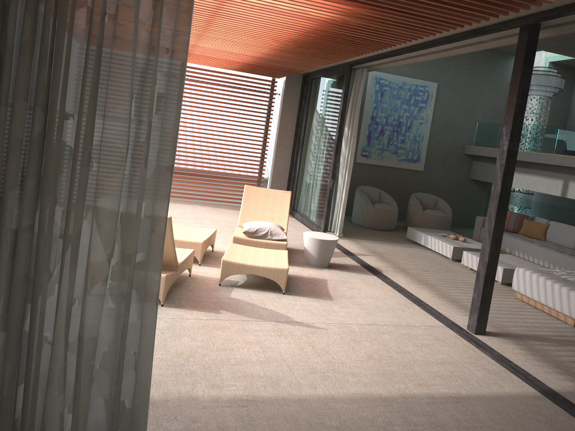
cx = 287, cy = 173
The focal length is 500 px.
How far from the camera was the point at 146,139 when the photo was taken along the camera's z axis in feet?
5.99

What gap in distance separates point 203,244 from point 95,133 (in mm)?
3944

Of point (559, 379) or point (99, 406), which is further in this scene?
point (559, 379)

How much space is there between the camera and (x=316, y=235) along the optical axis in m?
6.48

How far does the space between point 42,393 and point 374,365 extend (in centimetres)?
252

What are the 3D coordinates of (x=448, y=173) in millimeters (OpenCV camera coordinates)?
(3841, -4, 11805)

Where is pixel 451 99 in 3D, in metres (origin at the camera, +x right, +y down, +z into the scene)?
(3.84, -1.74, 11.60)

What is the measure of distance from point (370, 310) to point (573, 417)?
2009mm

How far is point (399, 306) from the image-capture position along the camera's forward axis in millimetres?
5322

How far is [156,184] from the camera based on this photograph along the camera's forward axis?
1.88 metres

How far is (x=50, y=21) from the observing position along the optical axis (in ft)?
5.63

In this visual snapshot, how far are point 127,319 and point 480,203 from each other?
455 inches

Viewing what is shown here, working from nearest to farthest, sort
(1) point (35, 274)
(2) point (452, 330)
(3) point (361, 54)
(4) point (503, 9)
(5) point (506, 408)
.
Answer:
(1) point (35, 274), (5) point (506, 408), (4) point (503, 9), (2) point (452, 330), (3) point (361, 54)

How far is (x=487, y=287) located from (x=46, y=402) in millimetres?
3988

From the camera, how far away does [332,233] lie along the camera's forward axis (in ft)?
29.1

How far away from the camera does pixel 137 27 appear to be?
1.77m

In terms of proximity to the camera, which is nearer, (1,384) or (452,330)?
(1,384)

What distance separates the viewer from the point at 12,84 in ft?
5.66

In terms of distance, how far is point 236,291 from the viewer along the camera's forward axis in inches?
198

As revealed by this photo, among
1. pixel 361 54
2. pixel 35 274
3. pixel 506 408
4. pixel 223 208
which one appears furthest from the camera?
pixel 223 208

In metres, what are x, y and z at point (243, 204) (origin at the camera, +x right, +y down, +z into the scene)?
(-0.62, 0.44, 7.12)

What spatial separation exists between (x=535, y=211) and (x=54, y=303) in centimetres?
1060

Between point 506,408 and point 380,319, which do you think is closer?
point 506,408
